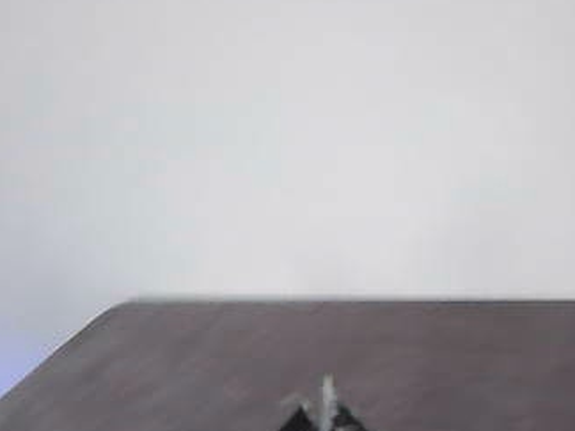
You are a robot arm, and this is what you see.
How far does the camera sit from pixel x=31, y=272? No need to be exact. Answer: about 1.26 m
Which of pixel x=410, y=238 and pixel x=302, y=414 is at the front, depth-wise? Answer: pixel x=302, y=414
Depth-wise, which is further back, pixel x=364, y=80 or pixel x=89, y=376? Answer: pixel x=89, y=376
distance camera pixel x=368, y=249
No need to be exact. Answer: about 0.93 m
